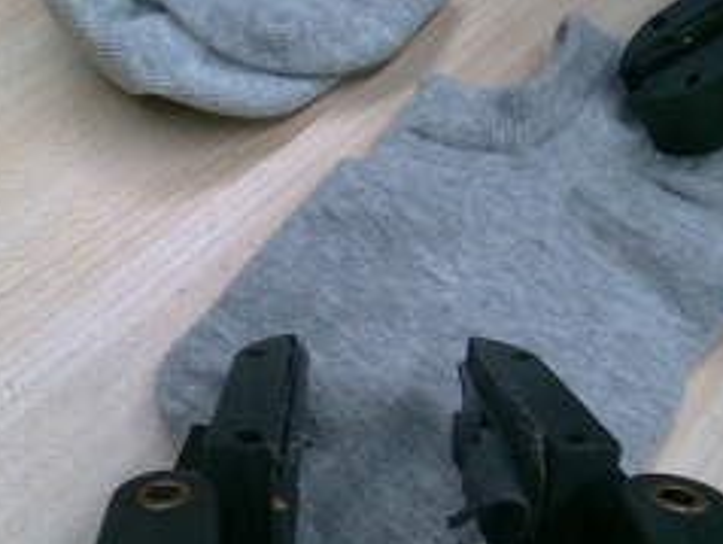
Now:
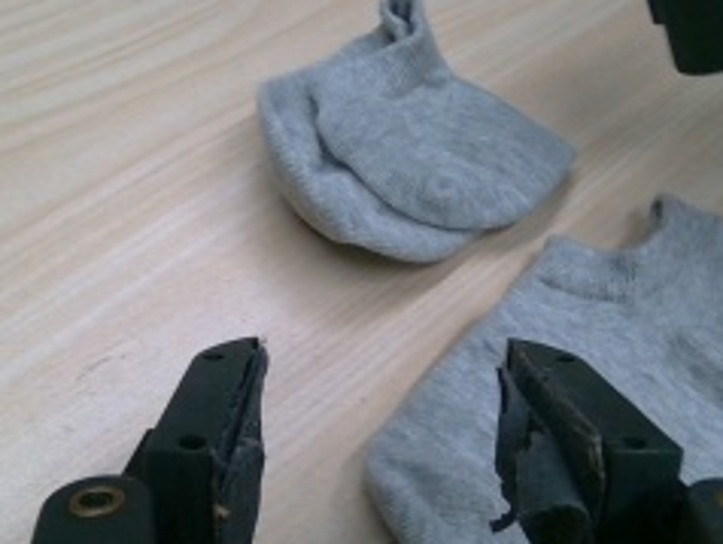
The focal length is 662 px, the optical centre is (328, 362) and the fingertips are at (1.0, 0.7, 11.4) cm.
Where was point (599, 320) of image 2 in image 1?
[481, 175]
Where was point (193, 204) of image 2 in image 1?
out of view
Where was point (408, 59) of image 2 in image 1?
out of view
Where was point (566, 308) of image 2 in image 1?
[441, 163]
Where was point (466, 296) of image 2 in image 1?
[318, 156]
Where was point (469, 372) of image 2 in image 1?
[306, 247]
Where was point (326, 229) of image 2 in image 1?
[135, 86]
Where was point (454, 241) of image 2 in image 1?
[299, 90]
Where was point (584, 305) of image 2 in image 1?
[463, 158]
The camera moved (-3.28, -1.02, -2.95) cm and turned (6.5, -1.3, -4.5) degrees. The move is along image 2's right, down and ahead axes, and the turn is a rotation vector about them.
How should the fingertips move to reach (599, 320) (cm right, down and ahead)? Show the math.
Same point in image 1: (481, 175)
Lens distortion: small
Corrected for the turn = (481, 175) rotated by (-6.5, 1.3, 4.5) degrees = (504, 266)
Disparity in x = 504 − 599 = -95 px
Pixels from centre = 504 − 328 = 176 px
Depth = (focal length × move right − pixels from centre × move ahead) / disparity = (662 × (-3.28) − 176 × (-2.95)) / (-95) = (-2171.36 − (-519.2)) / (-95) = -1652.16 / (-95) = 17.4 cm
Right of the camera = (x − centre x) × depth / focal length = (599 − 328) × 17.4 / 662 = 7.1 cm
Down from the camera = (y − centre y) × depth / focal length = (320 − 362) × 17.4 / 662 = -1.1 cm
Offset = (right, down, depth) − fingertips = (7.1, -1.1, 17.4) − (1.0, 0.7, 11.4) = (6.1, -1.8, 6.0) cm
Between the fingers? no
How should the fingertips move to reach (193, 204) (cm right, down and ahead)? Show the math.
Same point in image 1: out of view, so can't triangulate
Depth ≈ 18.0 cm
Right of the camera = (x − centre x) × depth / focal length = (193 − 328) × 18.0 / 662 = -3.7 cm
Down from the camera = (y − centre y) × depth / focal length = (204 − 362) × 18.0 / 662 = -4.3 cm
Offset = (right, down, depth) − fingertips = (-3.7, -4.3, 18.0) − (1.0, 0.7, 11.4) = (-4.7, -5.0, 6.6) cm
Between the fingers? no
